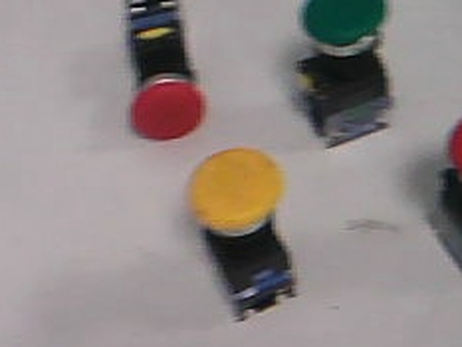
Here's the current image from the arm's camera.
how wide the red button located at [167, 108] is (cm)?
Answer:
Roughly 3.6 cm.
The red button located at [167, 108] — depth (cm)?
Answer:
That's 47.2 cm.
